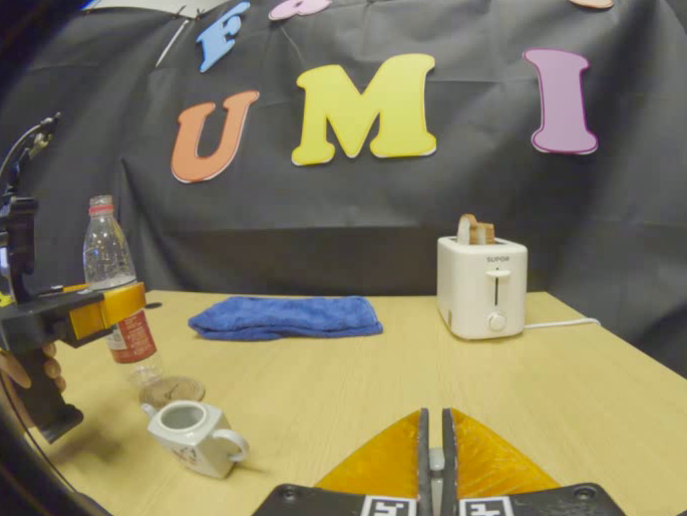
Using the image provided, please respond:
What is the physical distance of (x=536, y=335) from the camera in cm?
44.3

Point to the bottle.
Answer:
[108, 256]

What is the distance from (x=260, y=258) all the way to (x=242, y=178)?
246 mm

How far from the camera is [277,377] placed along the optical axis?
403mm

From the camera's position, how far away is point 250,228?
810 millimetres

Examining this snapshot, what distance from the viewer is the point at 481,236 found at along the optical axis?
1.706ft

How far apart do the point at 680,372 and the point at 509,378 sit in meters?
0.59

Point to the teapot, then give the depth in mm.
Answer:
[197,425], 192 mm

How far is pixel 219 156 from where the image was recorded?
33.08 inches

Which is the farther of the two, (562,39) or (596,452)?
(562,39)

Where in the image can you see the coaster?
(173,390)

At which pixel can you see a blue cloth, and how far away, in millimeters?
(286, 317), 571 millimeters

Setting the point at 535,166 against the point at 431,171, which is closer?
the point at 535,166

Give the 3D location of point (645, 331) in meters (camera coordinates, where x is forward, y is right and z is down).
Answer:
(0.449, 0.640, 0.187)

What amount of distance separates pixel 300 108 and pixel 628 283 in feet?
3.04

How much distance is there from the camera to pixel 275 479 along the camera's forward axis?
0.21 meters

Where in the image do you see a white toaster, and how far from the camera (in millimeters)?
[481, 286], 442 millimeters

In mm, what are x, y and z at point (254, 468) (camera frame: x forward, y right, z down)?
(224, -99, 205)

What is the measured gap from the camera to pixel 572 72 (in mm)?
455

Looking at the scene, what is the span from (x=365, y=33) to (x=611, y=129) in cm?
68.9

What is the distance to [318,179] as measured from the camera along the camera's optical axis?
0.75 meters

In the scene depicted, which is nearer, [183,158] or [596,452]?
[596,452]
